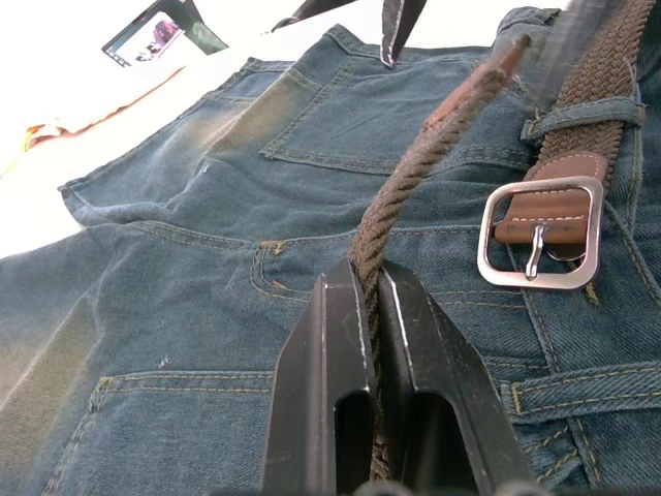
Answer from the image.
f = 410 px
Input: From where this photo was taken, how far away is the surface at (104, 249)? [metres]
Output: 0.291 m or so.
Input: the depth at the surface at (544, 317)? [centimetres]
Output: Maybe 13.7 cm.
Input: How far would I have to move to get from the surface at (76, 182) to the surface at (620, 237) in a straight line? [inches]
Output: Looks like 17.8 in.
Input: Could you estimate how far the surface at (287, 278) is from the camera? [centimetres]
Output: Its depth is about 20.7 cm.
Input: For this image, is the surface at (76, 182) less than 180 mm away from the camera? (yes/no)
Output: no
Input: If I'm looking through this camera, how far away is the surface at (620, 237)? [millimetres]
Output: That's 144 mm.
